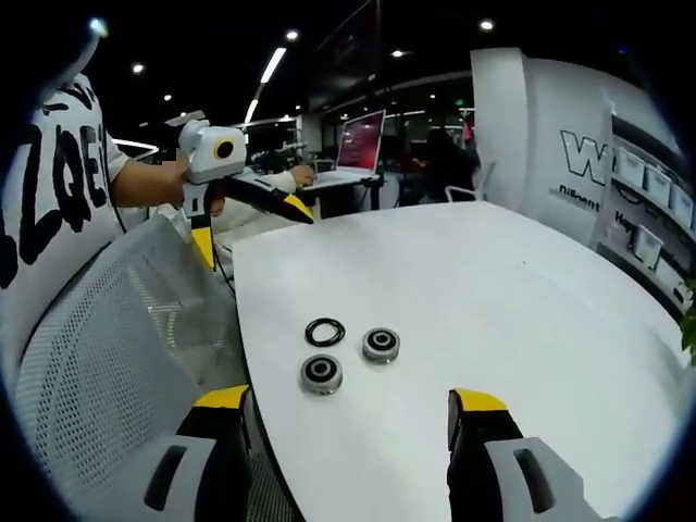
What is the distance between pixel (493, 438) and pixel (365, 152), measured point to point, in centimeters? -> 81.2
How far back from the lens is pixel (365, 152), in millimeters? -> 711
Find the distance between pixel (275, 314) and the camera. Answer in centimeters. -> 31.0
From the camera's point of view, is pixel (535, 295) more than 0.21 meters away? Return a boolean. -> true
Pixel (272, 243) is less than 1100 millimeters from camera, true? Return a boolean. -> true
